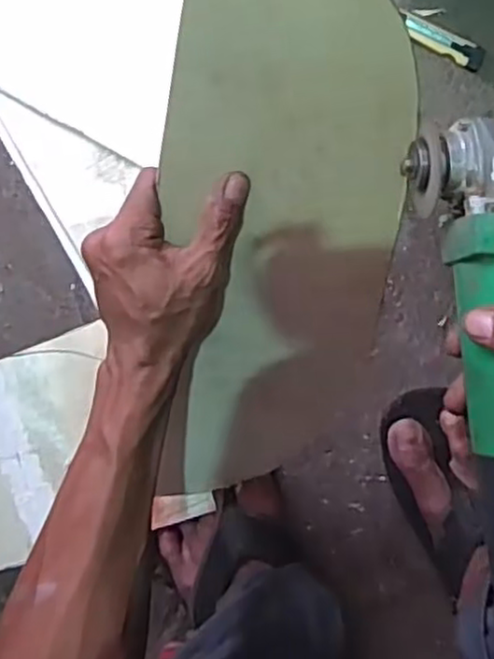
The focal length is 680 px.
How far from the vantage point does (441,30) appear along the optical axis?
1.834 feet

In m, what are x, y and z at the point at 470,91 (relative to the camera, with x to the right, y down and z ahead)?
(0.193, -0.207, 0.569)

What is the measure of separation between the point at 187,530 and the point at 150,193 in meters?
0.308

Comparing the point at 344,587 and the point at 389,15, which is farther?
the point at 344,587

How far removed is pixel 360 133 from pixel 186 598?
38.9cm

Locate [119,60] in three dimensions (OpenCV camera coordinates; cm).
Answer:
(-11.4, -24.0, 56.5)

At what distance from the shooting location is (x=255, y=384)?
52.3 centimetres

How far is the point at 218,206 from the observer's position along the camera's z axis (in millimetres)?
396

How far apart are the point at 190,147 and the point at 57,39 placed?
27.0 cm

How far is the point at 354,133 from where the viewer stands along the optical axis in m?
0.407

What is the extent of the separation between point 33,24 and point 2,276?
22.9 cm

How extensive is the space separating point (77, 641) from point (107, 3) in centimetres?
47.3

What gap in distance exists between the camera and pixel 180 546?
60.2 cm

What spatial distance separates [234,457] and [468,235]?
0.271m

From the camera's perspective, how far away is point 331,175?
422mm

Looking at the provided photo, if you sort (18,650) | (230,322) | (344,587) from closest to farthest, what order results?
(18,650)
(230,322)
(344,587)

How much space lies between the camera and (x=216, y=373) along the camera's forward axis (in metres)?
0.508

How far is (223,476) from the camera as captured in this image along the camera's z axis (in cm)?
58.2

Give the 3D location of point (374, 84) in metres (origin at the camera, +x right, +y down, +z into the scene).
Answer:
(0.075, -0.146, 0.387)

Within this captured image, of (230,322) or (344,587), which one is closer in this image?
(230,322)

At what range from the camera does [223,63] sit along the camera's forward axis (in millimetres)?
357

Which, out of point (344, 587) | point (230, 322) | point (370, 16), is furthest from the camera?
point (344, 587)
